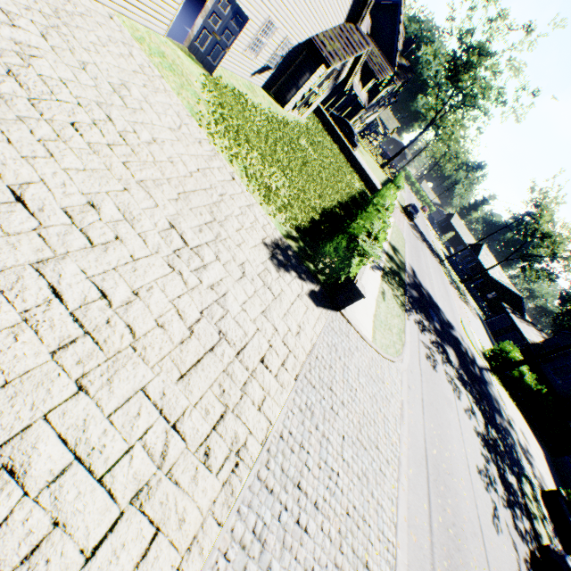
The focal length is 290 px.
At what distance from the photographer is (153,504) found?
2896 mm

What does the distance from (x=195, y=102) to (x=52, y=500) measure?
9.47 m

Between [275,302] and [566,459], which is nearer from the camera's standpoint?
[275,302]

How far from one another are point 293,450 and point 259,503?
988 millimetres

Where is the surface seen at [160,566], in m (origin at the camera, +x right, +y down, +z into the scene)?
(-1.18, 2.65, 2.69)

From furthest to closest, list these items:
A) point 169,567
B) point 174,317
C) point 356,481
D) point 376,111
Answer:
point 376,111 > point 356,481 > point 174,317 > point 169,567

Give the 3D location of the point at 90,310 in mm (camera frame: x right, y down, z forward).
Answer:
(-2314, 302, 3389)

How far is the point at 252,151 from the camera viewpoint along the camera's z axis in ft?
31.5

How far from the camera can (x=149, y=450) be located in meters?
3.11

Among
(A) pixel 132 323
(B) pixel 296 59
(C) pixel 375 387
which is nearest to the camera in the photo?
(A) pixel 132 323

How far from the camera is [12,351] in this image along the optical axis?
2701 millimetres

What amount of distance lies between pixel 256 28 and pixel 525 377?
3142 cm

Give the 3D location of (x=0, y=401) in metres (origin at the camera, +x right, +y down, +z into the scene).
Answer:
(-2.47, 1.01, 2.48)

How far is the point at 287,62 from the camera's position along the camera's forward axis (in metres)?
14.9

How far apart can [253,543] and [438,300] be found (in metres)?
23.2

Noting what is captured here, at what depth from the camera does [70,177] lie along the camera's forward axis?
161 inches

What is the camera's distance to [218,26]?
31.6 ft

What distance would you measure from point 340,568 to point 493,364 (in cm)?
2796

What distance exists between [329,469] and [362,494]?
2.95ft

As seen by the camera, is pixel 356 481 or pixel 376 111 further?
pixel 376 111

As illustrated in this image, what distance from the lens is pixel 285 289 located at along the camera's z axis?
22.4 feet

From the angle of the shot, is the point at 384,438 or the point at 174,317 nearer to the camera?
the point at 174,317

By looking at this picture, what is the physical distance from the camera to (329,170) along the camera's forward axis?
17203 mm
